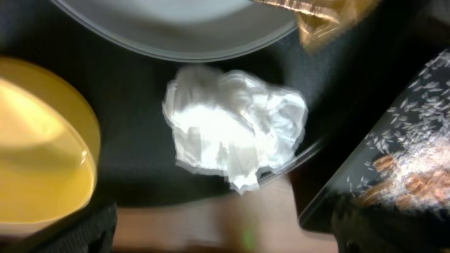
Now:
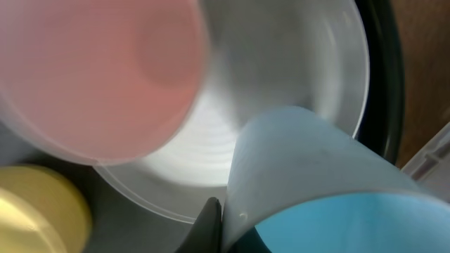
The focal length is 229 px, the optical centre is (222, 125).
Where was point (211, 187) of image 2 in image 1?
[229, 16]
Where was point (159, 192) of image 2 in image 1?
[169, 40]
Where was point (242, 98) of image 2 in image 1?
out of view
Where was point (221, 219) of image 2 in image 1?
on the gripper
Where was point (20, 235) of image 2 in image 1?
[39, 153]
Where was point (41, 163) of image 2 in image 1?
[15, 56]
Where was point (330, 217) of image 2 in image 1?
out of view
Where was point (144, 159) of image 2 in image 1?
[136, 0]
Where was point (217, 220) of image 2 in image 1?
on the gripper
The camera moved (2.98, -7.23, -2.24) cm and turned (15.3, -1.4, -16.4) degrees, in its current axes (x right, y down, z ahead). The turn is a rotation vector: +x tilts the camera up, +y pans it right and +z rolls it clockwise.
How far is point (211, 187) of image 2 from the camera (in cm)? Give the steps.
Same point in image 1: (229, 16)
Lens distortion: small
With the camera's turn undone = (229, 16) rotated by (-15.3, 1.4, 16.4) degrees = (254, 90)
Shift in y = 90 - 187 = -97 px
Pixels from centre = 90 - 125 = -35 px
Depth = (focal length · move down - pixels from centre · move ahead) / shift = (229 · (-7.23) - (-35) · (-2.24)) / (-97) = (-1655.67 - 78.4) / (-97) = -1734.07 / (-97) = 17.9 cm
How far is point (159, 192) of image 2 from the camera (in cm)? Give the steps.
Same point in image 1: (169, 40)
Lens distortion: small
With the camera's turn undone = (169, 40) rotated by (-15.3, 1.4, 16.4) degrees = (194, 94)
Shift in y = 94 - 192 = -98 px
Pixels from centre = 94 - 125 = -31 px
Depth = (focal length · move down - pixels from centre · move ahead) / shift = (229 · (-7.23) - (-31) · (-2.24)) / (-98) = (-1655.67 - 69.44) / (-98) = -1725.11 / (-98) = 17.6 cm
